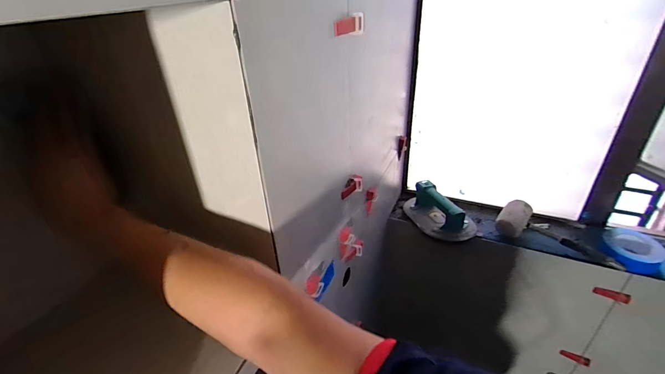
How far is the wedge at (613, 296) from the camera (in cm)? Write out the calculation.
Opposite edges: (592, 289), (631, 300)
Real size ≈ 10.4 cm
Size in the image = sqrt((631 - 592)^2 + (300 - 289)^2) = 41 px
Focal length ≈ 330 px
Depth = focal length * real size / size in the image = 330 * 10.4 / 41 = 83.7 cm
